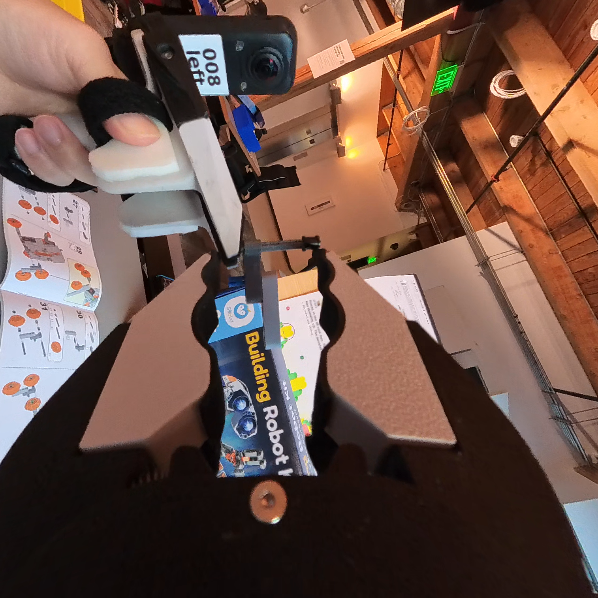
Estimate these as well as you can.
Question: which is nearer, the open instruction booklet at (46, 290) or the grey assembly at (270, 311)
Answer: The grey assembly

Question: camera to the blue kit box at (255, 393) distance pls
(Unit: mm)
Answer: ~416 mm

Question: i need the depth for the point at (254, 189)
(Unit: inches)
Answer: ~126.0 in

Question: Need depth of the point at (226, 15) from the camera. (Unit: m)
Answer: ~0.191 m

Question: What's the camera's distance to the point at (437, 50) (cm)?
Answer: ~351.2 cm

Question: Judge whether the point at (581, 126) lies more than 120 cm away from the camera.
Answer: Yes

